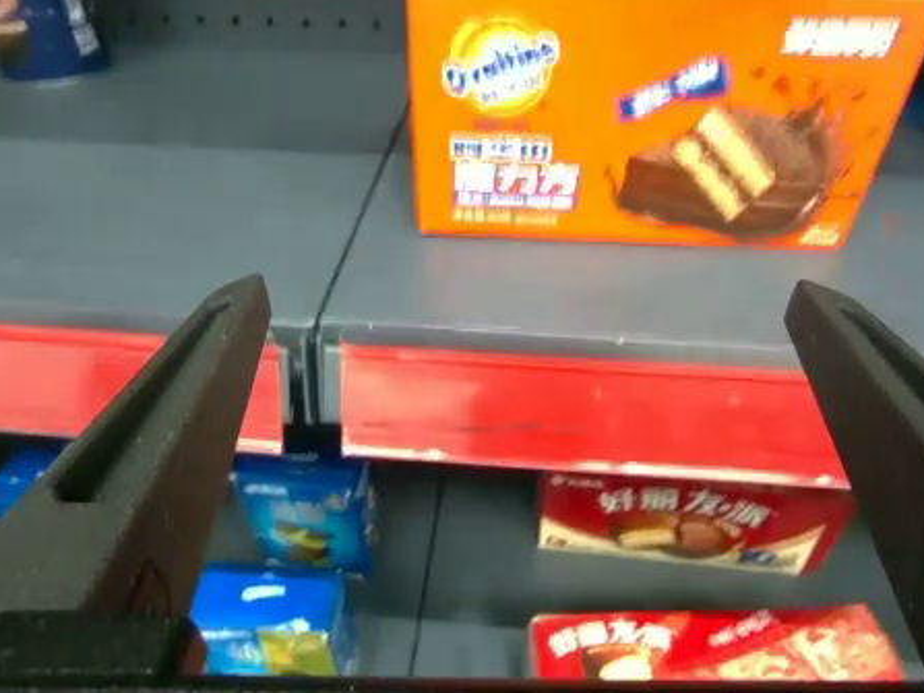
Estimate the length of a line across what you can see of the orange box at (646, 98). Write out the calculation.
Actual span ≈ 18.3 cm
Edge pixels: (412, 98), (904, 98)
Apparent span = 904 − 412 = 492 px
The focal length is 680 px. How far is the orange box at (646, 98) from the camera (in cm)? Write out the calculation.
Distance = focal length × actual span ÷ apparent span = 680 × 18.3 ÷ 492 = 25.3 cm
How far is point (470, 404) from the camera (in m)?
0.245
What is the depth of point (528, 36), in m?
0.234
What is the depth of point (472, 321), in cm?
24.6
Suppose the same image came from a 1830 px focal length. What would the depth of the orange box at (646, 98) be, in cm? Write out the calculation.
Distance = focal length × actual span ÷ apparent span = 1830 × 18.3 ÷ 492 = 68.1 cm
